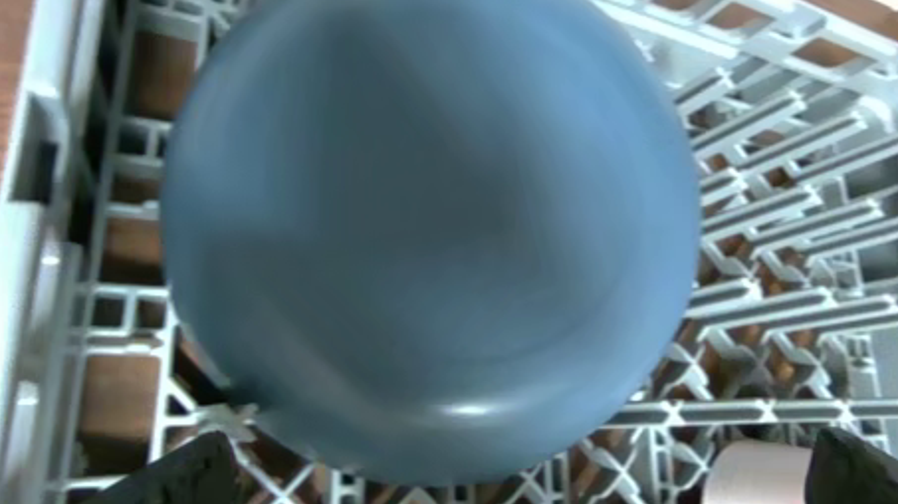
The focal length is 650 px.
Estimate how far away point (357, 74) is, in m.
0.202
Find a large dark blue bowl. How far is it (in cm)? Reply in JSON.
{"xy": [433, 211], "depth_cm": 19.9}
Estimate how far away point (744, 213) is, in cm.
37.9
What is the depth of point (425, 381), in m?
0.189
